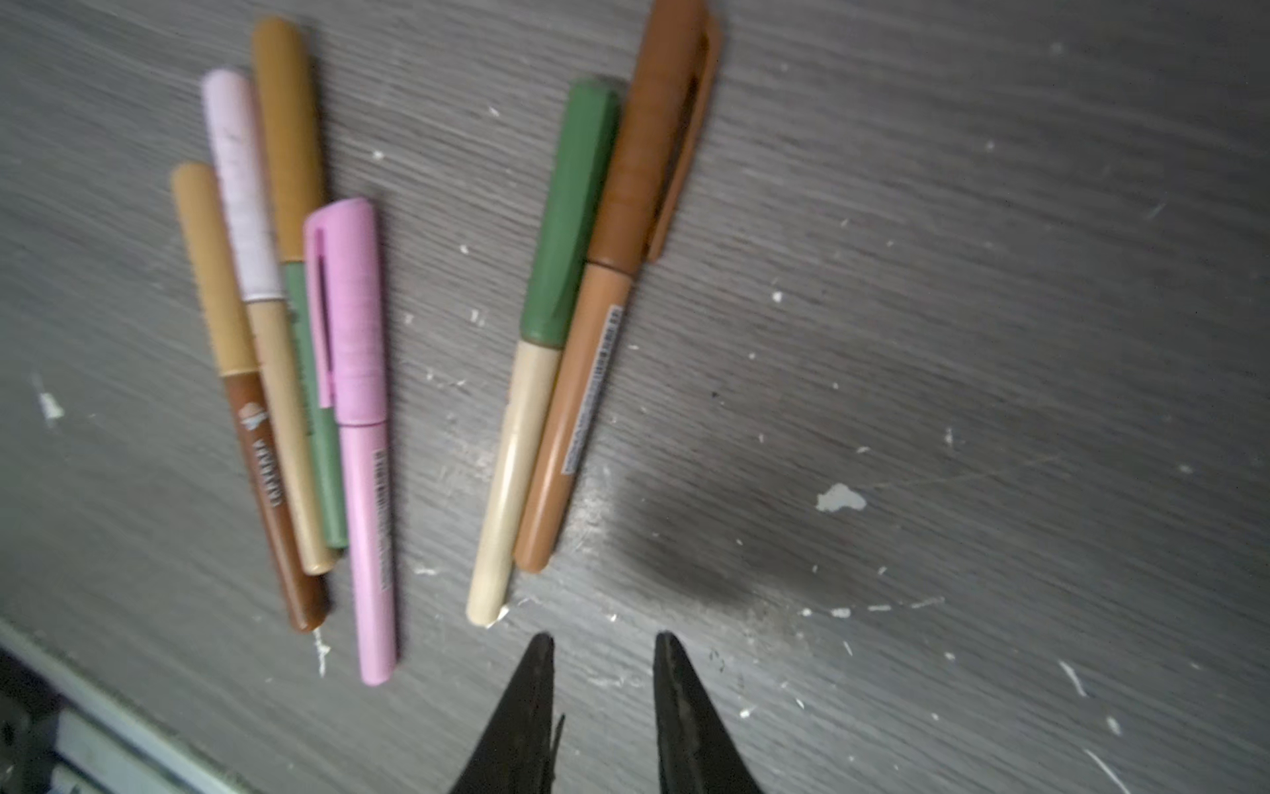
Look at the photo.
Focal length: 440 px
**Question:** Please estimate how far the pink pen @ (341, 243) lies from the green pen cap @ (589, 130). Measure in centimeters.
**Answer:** 7.0 cm

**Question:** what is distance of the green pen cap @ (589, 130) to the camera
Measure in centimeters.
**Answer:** 9.8 cm

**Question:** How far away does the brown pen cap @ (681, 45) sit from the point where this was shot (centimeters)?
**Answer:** 9.3 cm

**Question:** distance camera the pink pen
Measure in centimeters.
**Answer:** 11.6 cm

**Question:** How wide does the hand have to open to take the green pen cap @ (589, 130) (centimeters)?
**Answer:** 1.2 cm

